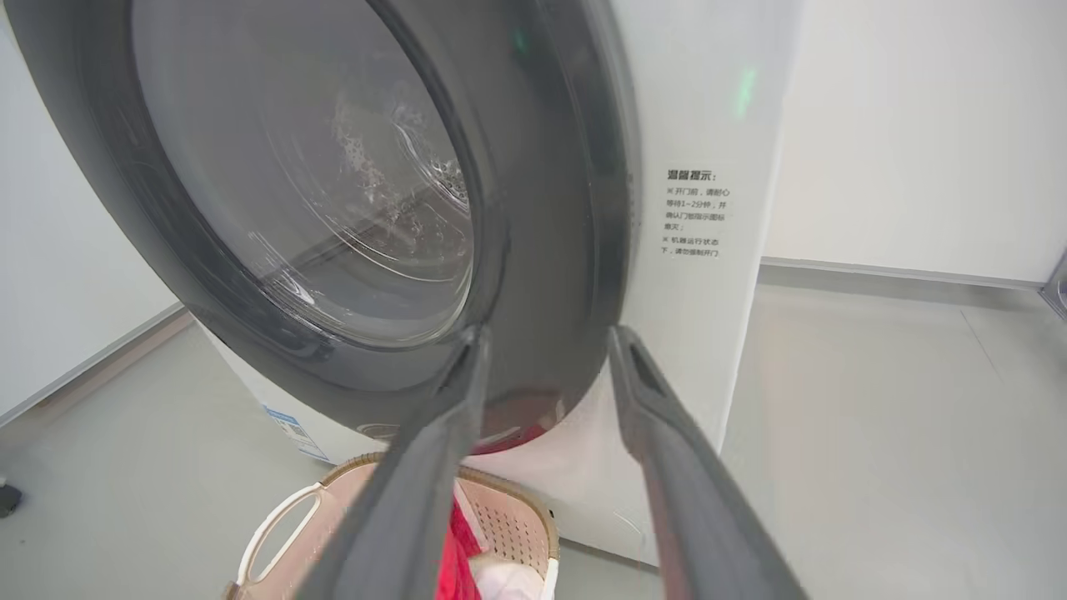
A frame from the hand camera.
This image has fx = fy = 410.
gripper opening for the printed notice at (698, 194) - 3.2 centimeters
camera proximity the basket vs the white washing machine - The white washing machine
estimated depth of the printed notice at (698, 194) - 19.2 centimeters
